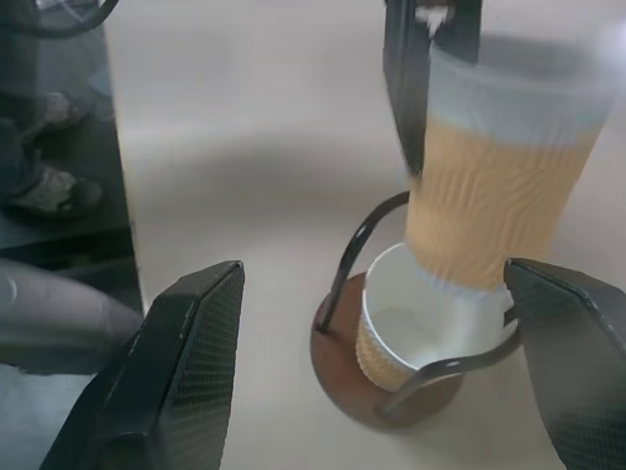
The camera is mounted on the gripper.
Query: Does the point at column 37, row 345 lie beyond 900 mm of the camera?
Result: No
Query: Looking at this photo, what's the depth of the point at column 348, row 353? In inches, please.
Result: About 12.6 in
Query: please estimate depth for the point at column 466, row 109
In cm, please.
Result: About 15.8 cm
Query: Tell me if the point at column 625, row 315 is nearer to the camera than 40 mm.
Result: No
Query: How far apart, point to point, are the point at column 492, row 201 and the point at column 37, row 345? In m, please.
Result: About 0.396 m
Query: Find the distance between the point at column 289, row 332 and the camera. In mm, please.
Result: About 327 mm
